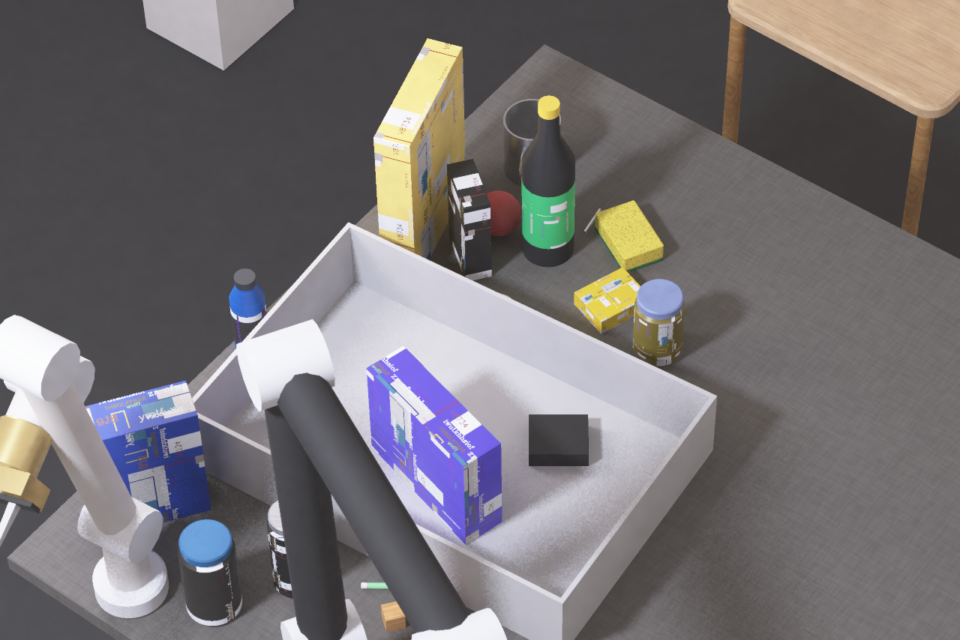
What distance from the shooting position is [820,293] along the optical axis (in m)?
4.241

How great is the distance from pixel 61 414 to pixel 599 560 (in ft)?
2.473

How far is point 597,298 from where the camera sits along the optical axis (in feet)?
13.792

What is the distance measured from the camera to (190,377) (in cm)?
506.8

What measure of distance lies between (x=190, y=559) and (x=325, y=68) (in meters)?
1.941

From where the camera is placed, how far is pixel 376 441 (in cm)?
404.1

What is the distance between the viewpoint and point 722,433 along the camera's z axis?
4.079 metres

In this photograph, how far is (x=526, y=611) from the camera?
3.816 metres

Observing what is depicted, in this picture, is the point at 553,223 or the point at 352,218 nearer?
the point at 553,223

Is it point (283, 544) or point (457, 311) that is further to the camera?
point (457, 311)

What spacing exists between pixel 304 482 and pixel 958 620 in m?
0.954

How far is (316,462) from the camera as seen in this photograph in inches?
130.67

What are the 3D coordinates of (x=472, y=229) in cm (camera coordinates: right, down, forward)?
(-1.1, -12.8, 418.1)

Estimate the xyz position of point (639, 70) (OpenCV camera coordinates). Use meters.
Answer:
(0.299, -0.469, 5.534)

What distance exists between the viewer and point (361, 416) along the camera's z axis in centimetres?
410.3

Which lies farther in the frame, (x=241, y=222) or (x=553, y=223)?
(x=241, y=222)

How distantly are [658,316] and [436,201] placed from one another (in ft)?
1.287

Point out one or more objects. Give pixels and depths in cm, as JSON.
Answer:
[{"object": "box", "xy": [421, 149], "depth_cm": 409.6}, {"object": "jar", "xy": [209, 572], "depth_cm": 378.4}]
